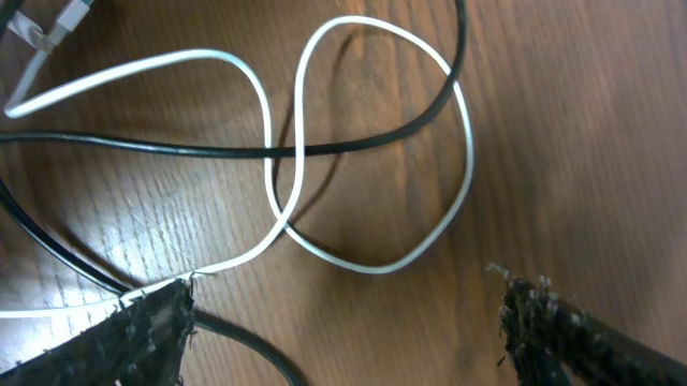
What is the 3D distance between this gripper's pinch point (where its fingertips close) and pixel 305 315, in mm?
91

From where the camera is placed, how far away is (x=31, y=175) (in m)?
0.16

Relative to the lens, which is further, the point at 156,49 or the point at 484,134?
the point at 484,134

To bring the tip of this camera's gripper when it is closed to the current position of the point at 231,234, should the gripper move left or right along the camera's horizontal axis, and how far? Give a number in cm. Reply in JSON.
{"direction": "left", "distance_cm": 5.4}

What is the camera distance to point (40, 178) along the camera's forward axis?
15.9 centimetres

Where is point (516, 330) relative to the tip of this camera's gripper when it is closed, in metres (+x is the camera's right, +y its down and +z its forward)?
(0.048, 0.003, -0.001)

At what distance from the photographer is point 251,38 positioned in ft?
0.58

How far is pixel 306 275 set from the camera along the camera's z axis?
17.9 cm

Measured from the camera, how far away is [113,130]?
0.16 m

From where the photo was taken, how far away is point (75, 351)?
0.07m

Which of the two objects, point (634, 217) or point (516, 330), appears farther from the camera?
point (634, 217)

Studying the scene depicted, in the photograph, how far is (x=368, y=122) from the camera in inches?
7.30

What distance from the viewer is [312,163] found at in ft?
0.59

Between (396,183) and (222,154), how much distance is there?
0.09 metres

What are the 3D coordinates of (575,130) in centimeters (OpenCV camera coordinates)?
(14.2, -3.7, 20.7)

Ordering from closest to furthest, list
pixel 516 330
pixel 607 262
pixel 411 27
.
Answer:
pixel 516 330 → pixel 411 27 → pixel 607 262

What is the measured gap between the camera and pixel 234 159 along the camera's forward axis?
174 millimetres

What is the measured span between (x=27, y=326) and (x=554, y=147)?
0.943 ft

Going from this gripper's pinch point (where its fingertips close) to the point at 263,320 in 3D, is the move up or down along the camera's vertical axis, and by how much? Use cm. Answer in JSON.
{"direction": "down", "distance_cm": 3.0}

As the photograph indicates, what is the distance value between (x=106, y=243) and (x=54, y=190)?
3.4 cm

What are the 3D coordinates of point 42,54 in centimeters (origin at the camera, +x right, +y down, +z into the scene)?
(-13.7, -6.3, 15.9)

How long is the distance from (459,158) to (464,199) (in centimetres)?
2.4

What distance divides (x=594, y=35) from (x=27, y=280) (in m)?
0.33

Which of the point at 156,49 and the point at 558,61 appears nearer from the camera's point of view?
the point at 156,49

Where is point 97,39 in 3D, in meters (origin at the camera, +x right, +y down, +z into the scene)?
(-0.115, -0.072, 0.163)

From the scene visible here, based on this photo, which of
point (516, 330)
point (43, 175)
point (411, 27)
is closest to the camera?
point (516, 330)

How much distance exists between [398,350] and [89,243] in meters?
0.16
